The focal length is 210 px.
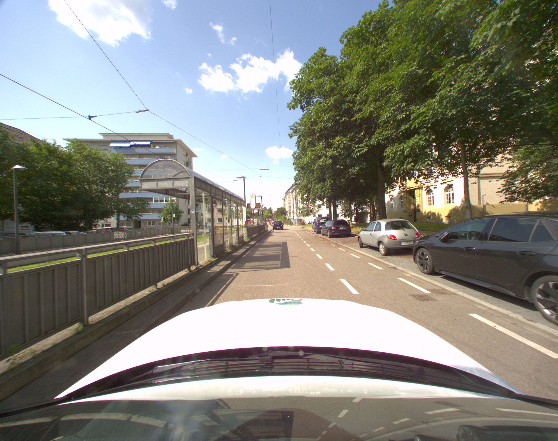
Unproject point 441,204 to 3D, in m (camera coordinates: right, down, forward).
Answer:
(20.01, -1.87, 26.36)

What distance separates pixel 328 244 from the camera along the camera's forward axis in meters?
12.7

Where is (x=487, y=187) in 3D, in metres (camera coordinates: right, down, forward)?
(22.40, -3.48, 22.87)

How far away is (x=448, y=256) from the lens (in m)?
4.76

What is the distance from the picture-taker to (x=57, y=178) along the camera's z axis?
26716 millimetres

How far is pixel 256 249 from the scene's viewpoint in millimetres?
11057

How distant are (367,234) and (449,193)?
76.2 ft

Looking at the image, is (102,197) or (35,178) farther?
(102,197)

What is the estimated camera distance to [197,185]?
20.1 feet

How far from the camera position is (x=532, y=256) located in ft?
10.3

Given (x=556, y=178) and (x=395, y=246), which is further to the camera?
(x=556, y=178)

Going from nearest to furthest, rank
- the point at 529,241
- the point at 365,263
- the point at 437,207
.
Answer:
the point at 529,241 < the point at 365,263 < the point at 437,207

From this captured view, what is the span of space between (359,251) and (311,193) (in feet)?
52.3

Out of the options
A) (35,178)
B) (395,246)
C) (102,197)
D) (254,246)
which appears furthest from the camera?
(102,197)

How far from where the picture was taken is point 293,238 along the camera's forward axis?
1738 centimetres

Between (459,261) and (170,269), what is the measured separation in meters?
6.18

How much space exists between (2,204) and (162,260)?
24973mm

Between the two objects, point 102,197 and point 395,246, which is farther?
point 102,197

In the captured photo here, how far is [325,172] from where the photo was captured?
14.5 m

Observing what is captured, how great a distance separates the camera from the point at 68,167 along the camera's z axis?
78.9 feet

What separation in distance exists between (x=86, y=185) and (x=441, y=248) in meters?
40.4

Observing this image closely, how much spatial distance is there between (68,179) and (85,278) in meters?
30.7

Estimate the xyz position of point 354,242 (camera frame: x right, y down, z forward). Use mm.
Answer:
(4485, 1435, 13175)
